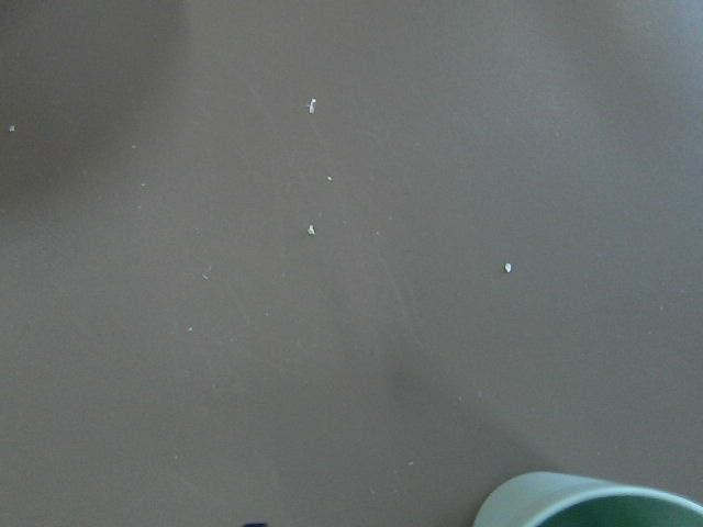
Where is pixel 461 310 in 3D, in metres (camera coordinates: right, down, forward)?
(0.046, 0.018, 0.213)

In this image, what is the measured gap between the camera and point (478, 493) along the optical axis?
19.9cm

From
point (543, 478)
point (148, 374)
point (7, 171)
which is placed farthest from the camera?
point (7, 171)

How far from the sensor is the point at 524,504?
0.598 ft

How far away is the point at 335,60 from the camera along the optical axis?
23.9cm

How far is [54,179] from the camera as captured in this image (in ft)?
0.779

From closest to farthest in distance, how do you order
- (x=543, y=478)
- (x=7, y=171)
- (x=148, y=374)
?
1. (x=543, y=478)
2. (x=148, y=374)
3. (x=7, y=171)

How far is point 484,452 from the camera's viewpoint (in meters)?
0.202

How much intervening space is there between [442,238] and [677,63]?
0.437 feet

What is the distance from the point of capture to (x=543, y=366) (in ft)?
0.678

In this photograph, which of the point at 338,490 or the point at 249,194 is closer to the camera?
the point at 338,490

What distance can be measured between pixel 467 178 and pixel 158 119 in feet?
0.477

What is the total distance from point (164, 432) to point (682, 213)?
0.236m

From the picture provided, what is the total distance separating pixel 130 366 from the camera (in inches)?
8.60

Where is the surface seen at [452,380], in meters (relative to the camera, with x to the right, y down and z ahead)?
(0.041, 0.046, 0.208)

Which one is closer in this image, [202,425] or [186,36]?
[202,425]

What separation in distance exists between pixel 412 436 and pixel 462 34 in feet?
0.594

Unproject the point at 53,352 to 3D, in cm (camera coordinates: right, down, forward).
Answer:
(-13.0, 3.8, 22.2)

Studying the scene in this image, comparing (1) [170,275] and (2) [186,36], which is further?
(2) [186,36]

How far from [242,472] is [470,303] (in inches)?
4.58

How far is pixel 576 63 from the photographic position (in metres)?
0.231

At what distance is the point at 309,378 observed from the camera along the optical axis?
0.212 m

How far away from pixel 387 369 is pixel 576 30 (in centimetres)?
17.7
